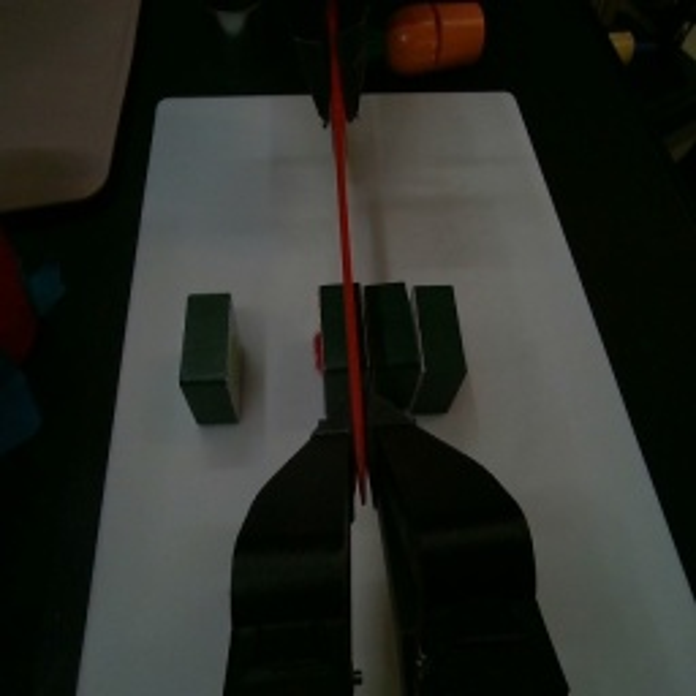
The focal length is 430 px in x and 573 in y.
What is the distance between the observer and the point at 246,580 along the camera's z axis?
0.231 ft

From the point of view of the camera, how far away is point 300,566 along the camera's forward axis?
2.79 inches
